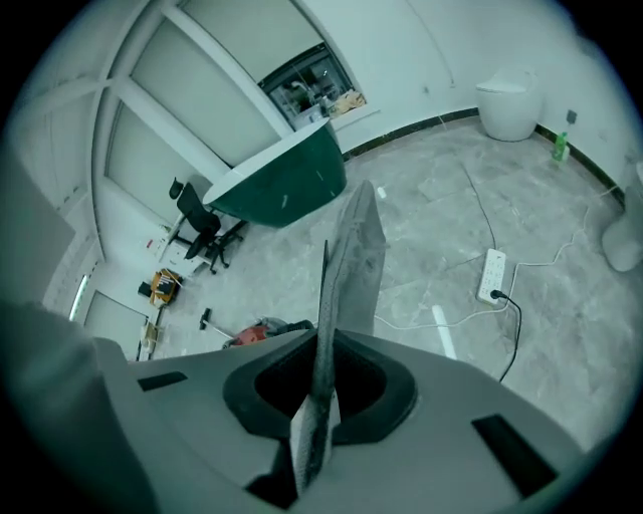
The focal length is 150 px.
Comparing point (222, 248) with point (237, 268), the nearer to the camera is point (237, 268).
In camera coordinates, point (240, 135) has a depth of 1.3 metres.
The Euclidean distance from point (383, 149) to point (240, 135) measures 1.5 metres.
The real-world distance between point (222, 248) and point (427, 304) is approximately 2.2 metres.
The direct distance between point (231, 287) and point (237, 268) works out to 0.2 metres.
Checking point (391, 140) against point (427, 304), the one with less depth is point (427, 304).
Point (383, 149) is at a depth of 1.2 metres.
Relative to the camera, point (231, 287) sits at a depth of 1.4 metres.
